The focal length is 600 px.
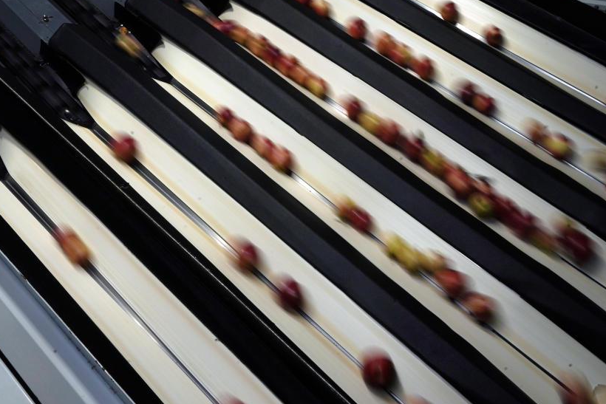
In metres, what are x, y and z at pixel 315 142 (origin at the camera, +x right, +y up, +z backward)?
(0.04, 0.20, -2.06)

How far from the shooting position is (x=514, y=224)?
192 centimetres

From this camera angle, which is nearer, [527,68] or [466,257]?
[466,257]

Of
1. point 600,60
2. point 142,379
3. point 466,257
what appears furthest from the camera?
point 600,60

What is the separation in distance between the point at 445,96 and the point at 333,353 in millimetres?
1079

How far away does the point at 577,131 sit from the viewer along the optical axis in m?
2.13

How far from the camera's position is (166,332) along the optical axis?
5.39 ft

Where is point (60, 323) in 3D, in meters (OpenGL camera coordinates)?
(-0.63, -0.31, -1.55)

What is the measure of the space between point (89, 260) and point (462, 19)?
169cm

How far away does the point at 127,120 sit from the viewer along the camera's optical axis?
6.88ft

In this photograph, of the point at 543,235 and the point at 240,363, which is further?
the point at 543,235

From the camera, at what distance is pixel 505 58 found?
2.27 m

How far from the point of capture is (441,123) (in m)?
2.11

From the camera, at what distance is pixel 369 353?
5.52 feet

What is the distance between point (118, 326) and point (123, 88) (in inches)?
35.0

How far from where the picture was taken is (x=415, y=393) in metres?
1.64

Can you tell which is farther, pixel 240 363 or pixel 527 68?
pixel 527 68

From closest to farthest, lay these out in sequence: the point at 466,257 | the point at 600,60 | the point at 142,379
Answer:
the point at 142,379
the point at 466,257
the point at 600,60

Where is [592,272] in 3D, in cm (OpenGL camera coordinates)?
(88, -22, -186)

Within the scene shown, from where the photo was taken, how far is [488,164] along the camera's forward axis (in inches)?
80.2

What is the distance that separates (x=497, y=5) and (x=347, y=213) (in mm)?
1125

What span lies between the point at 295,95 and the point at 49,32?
1030 mm

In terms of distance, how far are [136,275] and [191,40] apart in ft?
3.27
